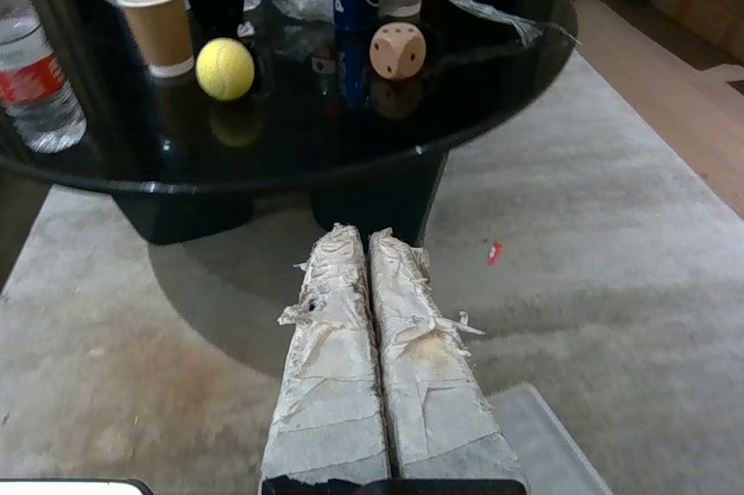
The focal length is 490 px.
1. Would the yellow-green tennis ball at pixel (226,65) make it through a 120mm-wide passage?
yes
